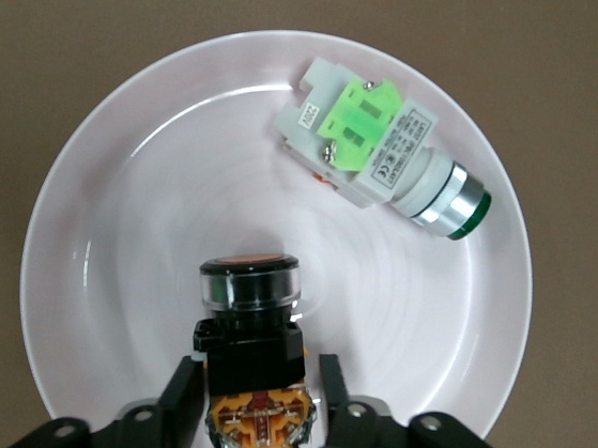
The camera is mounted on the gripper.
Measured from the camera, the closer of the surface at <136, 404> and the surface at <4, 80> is the surface at <136, 404>.
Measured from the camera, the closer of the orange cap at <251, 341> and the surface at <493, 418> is the orange cap at <251, 341>.
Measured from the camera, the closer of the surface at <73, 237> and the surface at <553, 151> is the surface at <73, 237>.
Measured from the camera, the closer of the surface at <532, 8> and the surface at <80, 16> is the surface at <80, 16>.
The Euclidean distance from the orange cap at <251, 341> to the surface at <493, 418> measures 0.097m.
